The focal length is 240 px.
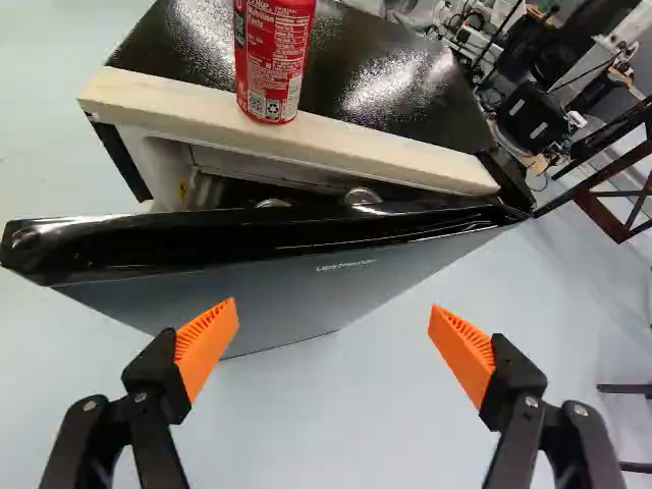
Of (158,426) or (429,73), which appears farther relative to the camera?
(429,73)

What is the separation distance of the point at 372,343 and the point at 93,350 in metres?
0.945

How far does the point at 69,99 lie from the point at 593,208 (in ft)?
9.219

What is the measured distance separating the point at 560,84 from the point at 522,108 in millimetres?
381

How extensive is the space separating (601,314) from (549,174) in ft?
4.208

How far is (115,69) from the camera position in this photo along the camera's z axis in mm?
215

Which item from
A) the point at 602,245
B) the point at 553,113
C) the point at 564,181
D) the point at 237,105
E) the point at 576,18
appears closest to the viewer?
the point at 237,105

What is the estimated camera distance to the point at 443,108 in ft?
1.165

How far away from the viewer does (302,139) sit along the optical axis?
0.239 metres

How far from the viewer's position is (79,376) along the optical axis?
27.80 inches

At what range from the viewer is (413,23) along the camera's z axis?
2.464m

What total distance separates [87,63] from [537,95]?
235.4 centimetres

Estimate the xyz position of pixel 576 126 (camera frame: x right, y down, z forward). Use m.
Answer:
(1.168, -0.616, 1.148)

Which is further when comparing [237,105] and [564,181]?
[564,181]

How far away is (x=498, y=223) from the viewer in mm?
304

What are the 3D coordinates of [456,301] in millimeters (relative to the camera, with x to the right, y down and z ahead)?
(608, 235, 1215)

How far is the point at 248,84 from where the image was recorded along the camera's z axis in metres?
0.202

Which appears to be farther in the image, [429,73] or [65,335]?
[65,335]

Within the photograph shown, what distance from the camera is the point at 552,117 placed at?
45.73 inches

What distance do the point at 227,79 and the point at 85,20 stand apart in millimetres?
2221

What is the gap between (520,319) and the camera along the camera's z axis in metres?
1.276

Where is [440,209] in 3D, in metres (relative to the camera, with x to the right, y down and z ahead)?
(0.115, -0.049, 0.265)

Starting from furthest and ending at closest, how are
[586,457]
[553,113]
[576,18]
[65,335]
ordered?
[576,18]
[553,113]
[65,335]
[586,457]
